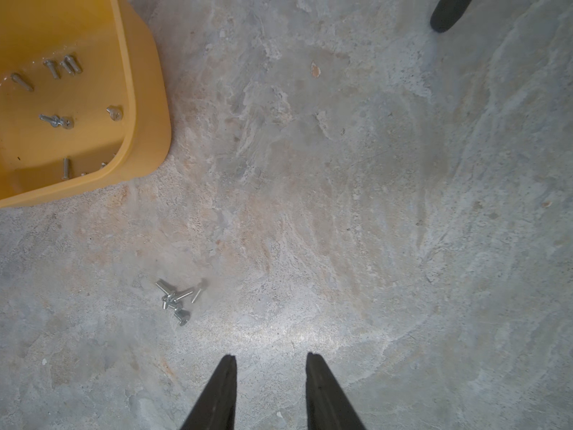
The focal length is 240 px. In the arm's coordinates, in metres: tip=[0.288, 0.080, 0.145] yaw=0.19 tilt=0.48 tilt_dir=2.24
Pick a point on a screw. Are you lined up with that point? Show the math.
Screw: at (48, 63)
Spot straight below the gripper: (306, 278)
Gap right in the image ≈ -0.276 m
Gap up in the image ≈ 0.206 m
Image right, in the arm's axes = (cos(yaw), sin(yaw)) = (cos(0.19), sin(0.19)) = (0.982, 0.189)
Image up, in the arm's axes = (-sin(yaw), cos(yaw)) = (-0.189, 0.982)
Move = gap right × image right + gap up × image up = -0.276 × (0.982, 0.189) + 0.206 × (-0.189, 0.982) = (-0.310, 0.150) m
New position = tip + move = (0.288, 0.080) + (-0.310, 0.150) = (-0.022, 0.230) m
Length of the move = √((-0.310)² + 0.150²) = 0.344 m
Lined up (within 0.02 m)? 0.344 ≥ 0.02, so no
